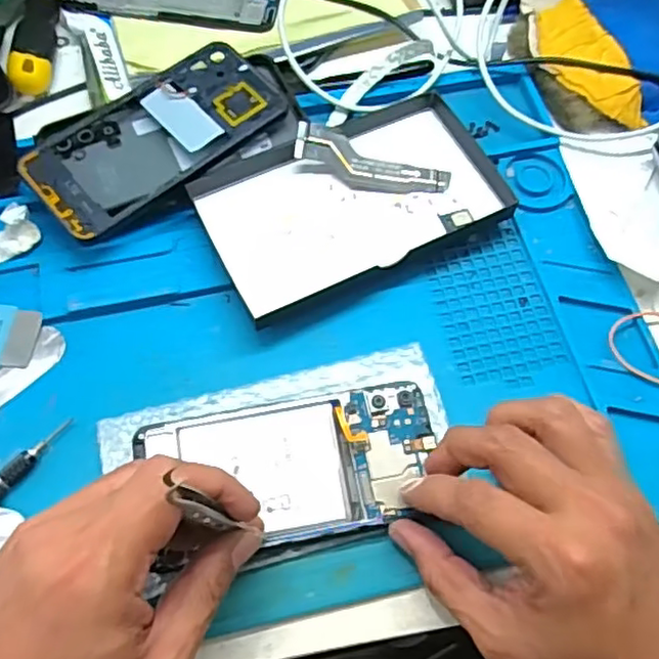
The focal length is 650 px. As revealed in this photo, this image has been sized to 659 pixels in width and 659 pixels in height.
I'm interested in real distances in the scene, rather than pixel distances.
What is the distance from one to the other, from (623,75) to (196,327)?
33.6 centimetres

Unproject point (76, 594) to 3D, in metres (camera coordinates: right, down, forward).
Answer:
(-0.086, 0.090, 0.221)

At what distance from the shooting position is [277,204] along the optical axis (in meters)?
0.41

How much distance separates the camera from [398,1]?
466 mm

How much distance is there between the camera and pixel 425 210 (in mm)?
408

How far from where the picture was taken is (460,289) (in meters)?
0.40

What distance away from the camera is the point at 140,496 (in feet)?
0.79

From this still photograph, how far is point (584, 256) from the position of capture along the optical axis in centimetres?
40.7

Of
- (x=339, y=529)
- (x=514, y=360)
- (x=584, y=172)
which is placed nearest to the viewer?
(x=339, y=529)

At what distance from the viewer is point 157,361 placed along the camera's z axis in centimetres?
37.2

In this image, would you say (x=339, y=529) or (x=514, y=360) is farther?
(x=514, y=360)

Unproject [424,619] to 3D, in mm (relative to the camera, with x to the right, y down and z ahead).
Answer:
(47, 143, 320)

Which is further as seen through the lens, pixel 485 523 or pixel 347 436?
pixel 347 436

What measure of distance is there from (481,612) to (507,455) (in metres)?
0.07

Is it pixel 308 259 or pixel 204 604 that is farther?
pixel 308 259

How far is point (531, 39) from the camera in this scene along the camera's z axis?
457 mm

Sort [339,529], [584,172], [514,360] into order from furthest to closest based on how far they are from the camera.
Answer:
[584,172], [514,360], [339,529]

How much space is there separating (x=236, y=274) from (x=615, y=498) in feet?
0.75

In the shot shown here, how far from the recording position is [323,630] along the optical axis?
12.40 inches

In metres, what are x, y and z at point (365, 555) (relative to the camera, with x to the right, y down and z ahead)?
(0.018, 0.114, 0.327)

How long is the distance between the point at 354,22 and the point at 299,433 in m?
0.31

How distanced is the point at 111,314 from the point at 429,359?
18.7 centimetres

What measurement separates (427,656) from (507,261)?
0.23 meters
